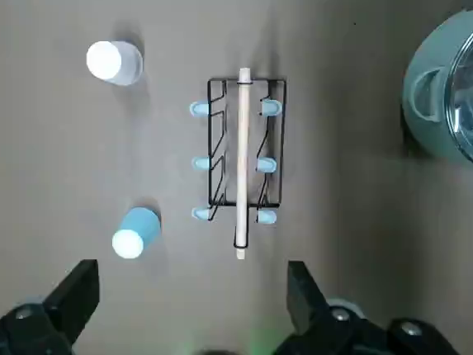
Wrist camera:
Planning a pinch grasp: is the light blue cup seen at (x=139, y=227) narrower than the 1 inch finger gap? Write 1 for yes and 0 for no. 0
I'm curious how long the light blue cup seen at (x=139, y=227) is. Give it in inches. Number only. 4.0
